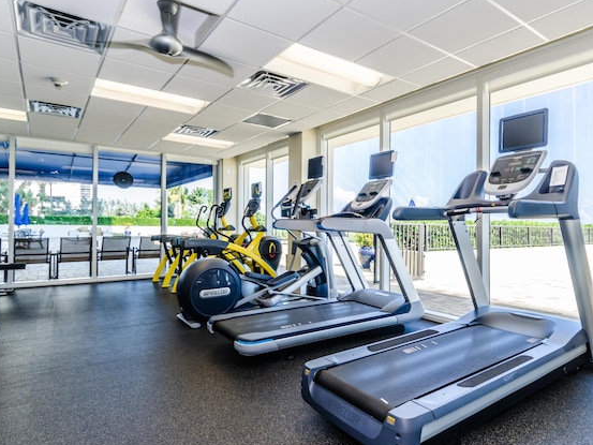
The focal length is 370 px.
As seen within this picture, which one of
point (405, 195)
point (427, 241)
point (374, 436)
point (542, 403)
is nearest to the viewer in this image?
point (374, 436)

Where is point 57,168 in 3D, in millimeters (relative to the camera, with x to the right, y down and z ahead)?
(-4538, -1019, 7255)

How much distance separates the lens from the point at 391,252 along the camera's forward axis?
11.9 feet

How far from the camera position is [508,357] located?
2331 mm

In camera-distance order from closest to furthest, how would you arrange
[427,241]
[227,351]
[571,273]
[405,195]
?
1. [571,273]
2. [227,351]
3. [405,195]
4. [427,241]

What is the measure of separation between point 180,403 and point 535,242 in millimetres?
4083

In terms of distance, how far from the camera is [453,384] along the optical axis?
1960mm

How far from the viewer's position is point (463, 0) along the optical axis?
2.58 m

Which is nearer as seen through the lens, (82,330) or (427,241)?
(82,330)

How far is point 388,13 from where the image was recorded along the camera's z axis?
9.06ft

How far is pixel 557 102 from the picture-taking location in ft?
12.0

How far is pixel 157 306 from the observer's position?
16.9ft

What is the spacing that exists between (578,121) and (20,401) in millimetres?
5008

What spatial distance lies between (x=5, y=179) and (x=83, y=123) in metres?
2.11

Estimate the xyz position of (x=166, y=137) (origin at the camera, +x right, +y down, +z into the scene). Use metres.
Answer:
(-2.33, -1.53, 6.79)

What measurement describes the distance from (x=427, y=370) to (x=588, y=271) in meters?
1.59

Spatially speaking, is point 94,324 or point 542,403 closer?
point 542,403

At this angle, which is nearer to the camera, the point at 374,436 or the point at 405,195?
the point at 374,436

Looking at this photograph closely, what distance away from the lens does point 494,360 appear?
2.28 metres

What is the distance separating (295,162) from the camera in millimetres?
6406

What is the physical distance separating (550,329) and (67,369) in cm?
372

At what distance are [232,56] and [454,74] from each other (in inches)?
90.8

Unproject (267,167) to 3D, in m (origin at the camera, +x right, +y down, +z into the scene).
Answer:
(-0.58, -1.10, 7.52)
